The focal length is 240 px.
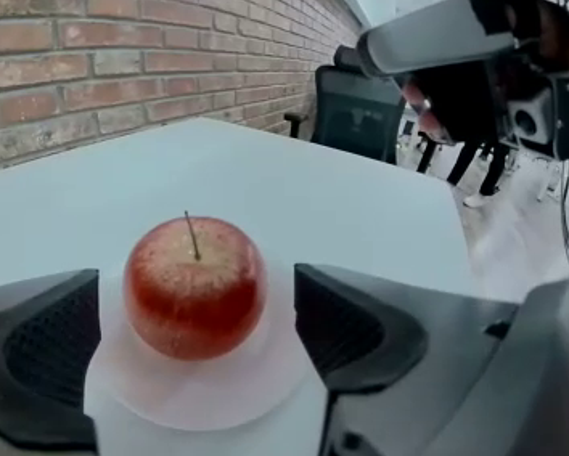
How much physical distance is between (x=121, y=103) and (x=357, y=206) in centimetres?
45.2

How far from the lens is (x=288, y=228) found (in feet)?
0.873

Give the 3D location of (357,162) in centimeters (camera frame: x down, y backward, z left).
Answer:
(-11.1, -44.0, -13.5)

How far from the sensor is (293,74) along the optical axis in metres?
1.015

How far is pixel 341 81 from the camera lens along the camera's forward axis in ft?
3.904

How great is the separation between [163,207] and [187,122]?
365mm

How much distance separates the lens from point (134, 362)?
130mm

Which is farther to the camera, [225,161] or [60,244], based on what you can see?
[225,161]

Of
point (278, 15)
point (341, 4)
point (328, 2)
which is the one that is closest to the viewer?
point (278, 15)

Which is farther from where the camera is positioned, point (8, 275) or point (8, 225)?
point (8, 225)

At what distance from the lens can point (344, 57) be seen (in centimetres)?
115.8

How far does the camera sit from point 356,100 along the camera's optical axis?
3.947ft

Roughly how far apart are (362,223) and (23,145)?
1.658 feet

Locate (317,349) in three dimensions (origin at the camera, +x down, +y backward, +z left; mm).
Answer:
(43, -90, -13)

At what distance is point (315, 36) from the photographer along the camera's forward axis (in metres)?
1.121

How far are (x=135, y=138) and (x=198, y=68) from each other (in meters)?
0.266

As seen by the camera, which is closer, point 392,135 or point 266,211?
point 266,211

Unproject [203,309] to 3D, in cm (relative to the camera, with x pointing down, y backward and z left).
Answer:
(3.6, -10.1, 3.2)

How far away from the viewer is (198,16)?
1.348 feet

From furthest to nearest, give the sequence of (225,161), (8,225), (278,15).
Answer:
(278,15)
(225,161)
(8,225)

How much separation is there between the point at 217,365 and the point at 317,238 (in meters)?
0.155

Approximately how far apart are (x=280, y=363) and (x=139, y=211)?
202 mm

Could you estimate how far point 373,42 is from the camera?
0.098 meters
